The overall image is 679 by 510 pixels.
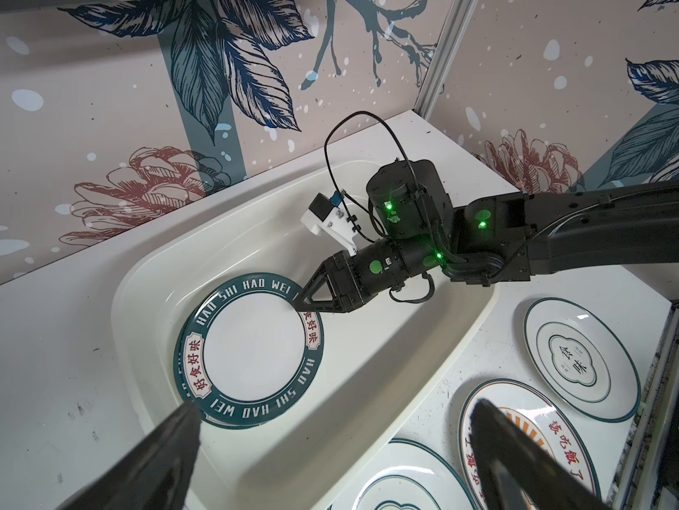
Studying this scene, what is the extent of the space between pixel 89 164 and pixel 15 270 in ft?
0.598

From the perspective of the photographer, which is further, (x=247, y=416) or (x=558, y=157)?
(x=558, y=157)

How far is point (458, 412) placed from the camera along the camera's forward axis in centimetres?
40.2

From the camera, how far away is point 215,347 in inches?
15.06

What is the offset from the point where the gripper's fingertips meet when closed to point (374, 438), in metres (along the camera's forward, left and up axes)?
(0.203, -0.038, -0.126)

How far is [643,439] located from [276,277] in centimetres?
59.0

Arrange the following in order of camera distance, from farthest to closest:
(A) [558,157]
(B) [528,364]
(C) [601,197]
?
(A) [558,157]
(B) [528,364]
(C) [601,197]

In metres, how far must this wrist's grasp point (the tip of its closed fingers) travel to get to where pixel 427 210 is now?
0.229

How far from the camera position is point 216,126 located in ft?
1.551

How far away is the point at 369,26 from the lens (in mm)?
555

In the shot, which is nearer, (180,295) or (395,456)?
(395,456)

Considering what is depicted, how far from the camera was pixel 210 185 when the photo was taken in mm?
536

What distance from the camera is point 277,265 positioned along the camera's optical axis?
467mm

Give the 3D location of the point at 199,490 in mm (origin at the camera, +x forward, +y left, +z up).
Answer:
(254, 124, -194)

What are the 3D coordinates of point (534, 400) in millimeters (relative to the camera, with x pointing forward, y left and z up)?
(423, -281, -197)

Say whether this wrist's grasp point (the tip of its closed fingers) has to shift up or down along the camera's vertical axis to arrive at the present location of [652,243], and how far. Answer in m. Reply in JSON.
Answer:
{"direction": "up", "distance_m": 0.057}

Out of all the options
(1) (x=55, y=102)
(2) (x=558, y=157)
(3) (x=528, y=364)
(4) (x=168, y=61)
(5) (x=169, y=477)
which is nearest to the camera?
(5) (x=169, y=477)

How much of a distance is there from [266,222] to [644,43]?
0.690m

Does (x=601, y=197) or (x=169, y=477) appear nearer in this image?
(x=169, y=477)

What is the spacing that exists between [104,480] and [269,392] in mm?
328

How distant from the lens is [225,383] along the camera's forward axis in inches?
14.28

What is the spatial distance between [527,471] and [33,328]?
0.534 metres

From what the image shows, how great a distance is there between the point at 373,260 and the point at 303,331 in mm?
152

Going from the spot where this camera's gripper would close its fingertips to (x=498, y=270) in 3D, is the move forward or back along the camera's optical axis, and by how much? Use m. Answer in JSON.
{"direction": "forward", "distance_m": 0.187}

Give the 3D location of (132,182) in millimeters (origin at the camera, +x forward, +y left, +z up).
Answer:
(437, 323, 105)

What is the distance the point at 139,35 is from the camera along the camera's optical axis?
335mm

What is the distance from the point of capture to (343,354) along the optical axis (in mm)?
412
